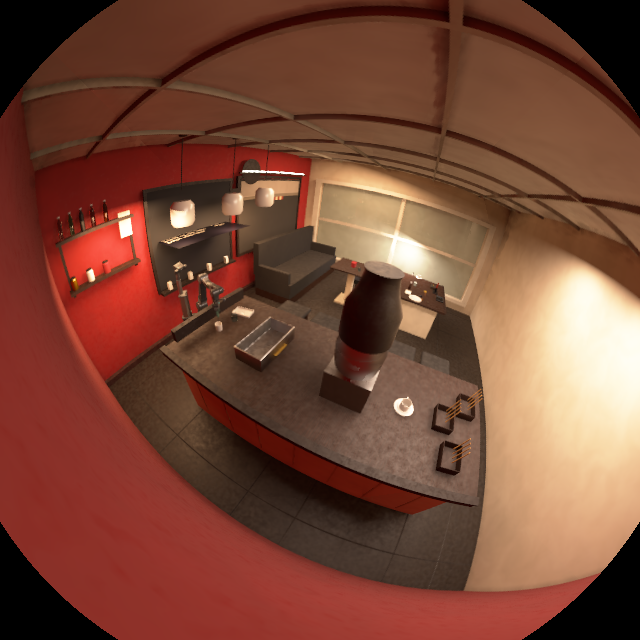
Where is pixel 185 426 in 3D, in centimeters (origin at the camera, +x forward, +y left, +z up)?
(225.2, 165.3, -130.9)

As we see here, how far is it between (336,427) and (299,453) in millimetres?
562

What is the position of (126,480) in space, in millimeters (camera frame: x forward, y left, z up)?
(278, 423, -351)

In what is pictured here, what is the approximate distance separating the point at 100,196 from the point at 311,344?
314.5cm

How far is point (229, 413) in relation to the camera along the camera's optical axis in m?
2.045

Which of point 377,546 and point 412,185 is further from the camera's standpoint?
point 412,185

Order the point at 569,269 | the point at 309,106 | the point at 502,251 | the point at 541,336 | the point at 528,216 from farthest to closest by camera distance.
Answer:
1. the point at 502,251
2. the point at 528,216
3. the point at 541,336
4. the point at 569,269
5. the point at 309,106

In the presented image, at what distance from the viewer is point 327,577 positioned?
62.5 cm

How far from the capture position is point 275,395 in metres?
1.693

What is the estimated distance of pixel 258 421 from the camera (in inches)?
57.58

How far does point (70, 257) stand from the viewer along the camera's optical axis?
1432mm

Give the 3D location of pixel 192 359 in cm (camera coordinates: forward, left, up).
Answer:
(184.3, 116.7, -36.1)

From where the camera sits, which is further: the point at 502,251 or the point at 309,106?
the point at 502,251

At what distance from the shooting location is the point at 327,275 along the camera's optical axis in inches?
241.04

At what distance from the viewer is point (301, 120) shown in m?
1.453

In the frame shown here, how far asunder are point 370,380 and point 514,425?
2359 mm

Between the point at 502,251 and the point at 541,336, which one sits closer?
the point at 541,336

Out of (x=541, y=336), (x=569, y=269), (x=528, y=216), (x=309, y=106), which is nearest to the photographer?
(x=309, y=106)

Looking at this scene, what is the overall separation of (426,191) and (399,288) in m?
4.906

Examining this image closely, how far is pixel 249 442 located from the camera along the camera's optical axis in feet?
7.485

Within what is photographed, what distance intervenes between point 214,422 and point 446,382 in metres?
2.669

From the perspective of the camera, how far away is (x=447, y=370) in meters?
2.606

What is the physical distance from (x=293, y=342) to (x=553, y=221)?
13.885ft
